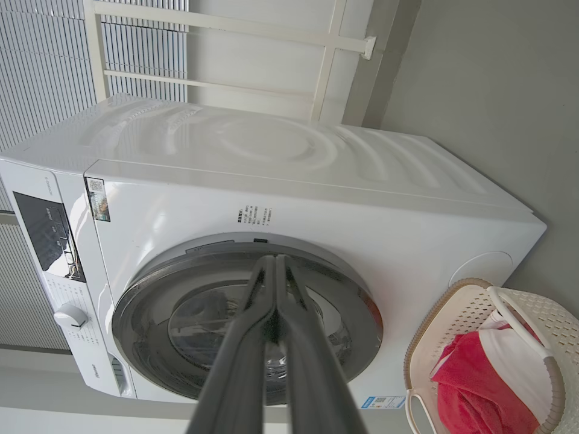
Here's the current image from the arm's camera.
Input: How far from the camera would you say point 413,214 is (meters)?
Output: approximately 0.442 meters
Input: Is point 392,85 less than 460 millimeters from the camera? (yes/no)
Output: no
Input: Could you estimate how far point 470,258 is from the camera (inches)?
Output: approximately 19.5 inches
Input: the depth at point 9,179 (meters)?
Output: approximately 0.377 meters
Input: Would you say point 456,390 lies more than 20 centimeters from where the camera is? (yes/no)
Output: yes
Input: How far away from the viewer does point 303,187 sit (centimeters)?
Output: approximately 43.7 centimeters
